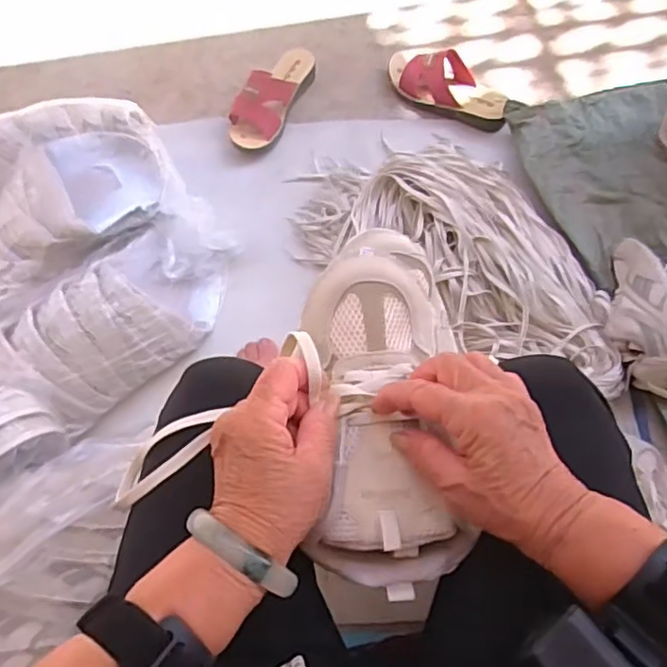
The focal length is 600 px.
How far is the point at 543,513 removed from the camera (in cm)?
30.2

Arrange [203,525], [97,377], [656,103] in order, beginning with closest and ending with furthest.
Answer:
[203,525], [97,377], [656,103]

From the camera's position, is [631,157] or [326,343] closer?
[326,343]

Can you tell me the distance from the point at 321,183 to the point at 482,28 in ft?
1.570

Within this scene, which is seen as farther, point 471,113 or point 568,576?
point 471,113

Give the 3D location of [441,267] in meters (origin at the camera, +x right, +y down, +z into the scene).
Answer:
(0.147, -0.089, 0.815)

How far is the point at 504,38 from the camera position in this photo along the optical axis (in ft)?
3.760

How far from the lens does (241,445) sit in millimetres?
312

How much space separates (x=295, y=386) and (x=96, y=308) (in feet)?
1.647

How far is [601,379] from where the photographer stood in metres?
0.775

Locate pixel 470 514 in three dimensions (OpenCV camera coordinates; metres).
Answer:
(0.073, 0.096, 0.318)

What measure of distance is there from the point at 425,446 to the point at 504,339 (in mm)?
487

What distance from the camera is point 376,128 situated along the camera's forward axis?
3.475 ft

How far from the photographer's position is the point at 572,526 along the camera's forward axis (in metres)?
0.293

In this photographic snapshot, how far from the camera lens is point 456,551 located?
15.02 inches

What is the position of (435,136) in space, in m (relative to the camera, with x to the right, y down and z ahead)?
(0.176, -0.342, 1.045)

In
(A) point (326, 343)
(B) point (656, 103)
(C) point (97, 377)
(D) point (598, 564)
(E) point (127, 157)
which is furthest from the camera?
(B) point (656, 103)

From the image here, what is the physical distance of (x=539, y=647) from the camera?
263 mm

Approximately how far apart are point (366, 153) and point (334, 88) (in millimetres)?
160

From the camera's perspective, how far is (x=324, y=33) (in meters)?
1.144

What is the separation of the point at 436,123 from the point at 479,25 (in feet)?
0.828

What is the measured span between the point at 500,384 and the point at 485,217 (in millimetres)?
523

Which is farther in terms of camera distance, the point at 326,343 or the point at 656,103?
the point at 656,103
